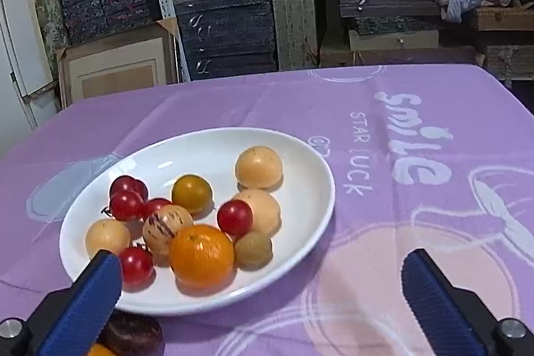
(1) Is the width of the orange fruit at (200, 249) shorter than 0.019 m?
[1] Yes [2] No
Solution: 2
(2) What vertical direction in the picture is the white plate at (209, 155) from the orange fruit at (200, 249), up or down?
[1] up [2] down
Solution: 1
